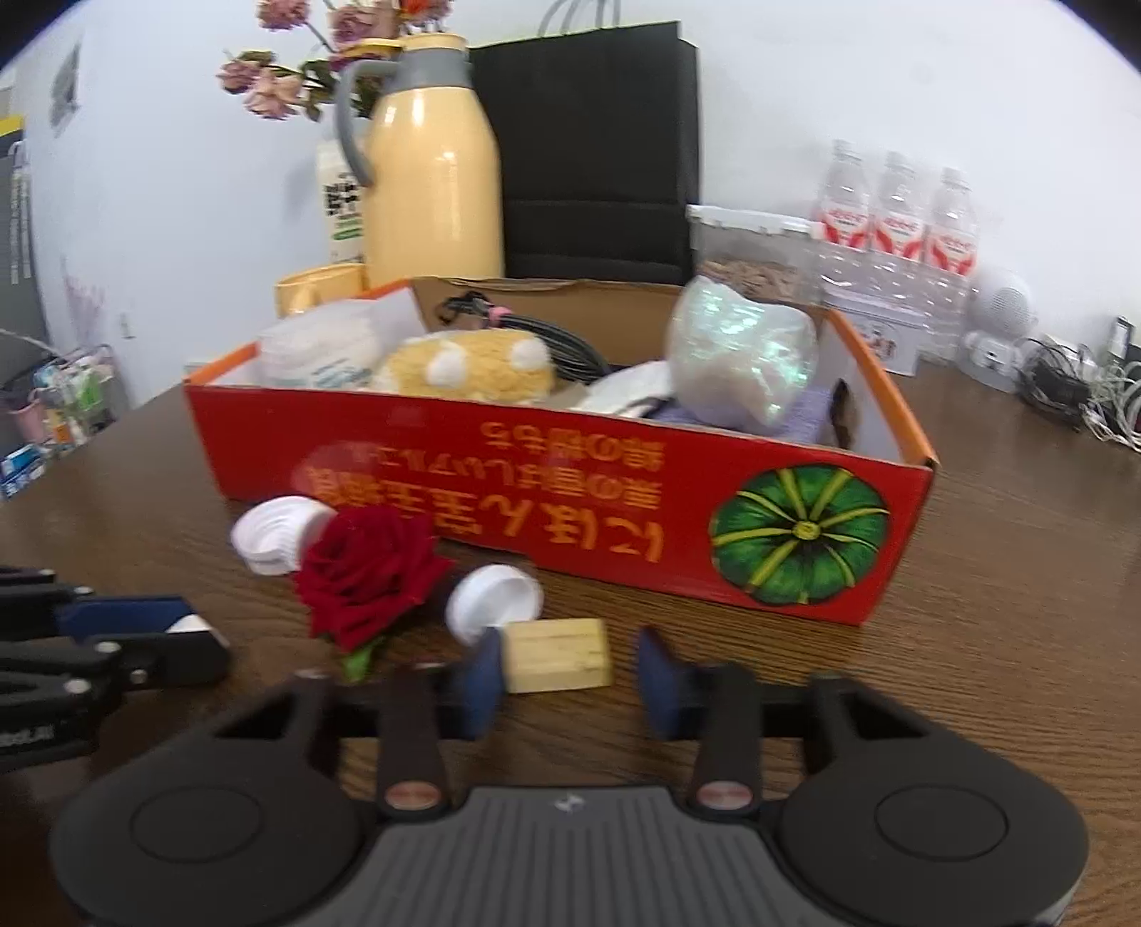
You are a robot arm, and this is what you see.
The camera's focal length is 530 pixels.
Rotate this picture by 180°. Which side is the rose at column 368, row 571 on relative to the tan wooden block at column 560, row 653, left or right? right
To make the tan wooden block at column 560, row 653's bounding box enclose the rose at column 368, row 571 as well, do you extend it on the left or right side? left
